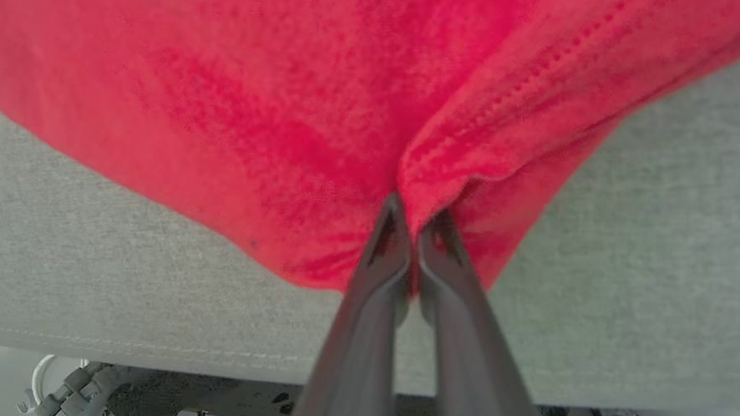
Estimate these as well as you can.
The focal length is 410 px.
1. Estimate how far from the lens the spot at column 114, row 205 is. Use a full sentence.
Seen from the camera, the spot at column 114, row 205 lies at a depth of 16.0 cm.
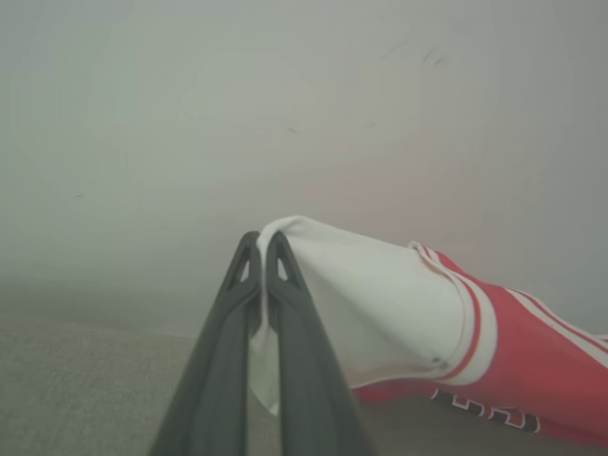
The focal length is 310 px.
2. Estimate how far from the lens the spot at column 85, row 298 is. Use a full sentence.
Seen from the camera, the spot at column 85, row 298 lies at a depth of 39.3 cm.
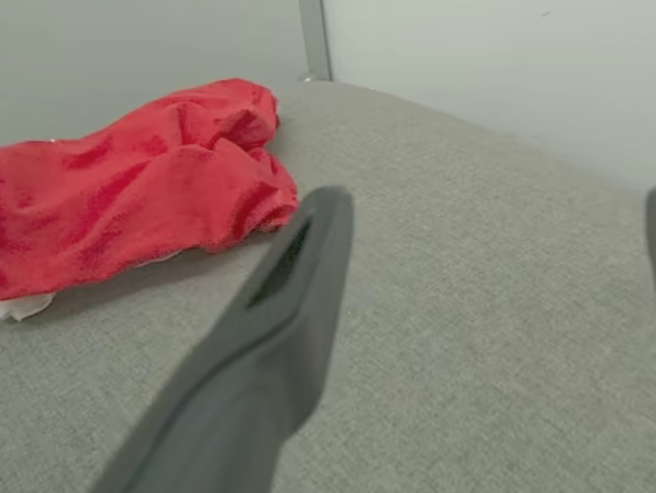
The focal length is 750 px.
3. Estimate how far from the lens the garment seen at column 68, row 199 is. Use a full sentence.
Seen from the camera, the garment seen at column 68, row 199 lies at a depth of 40.3 cm.
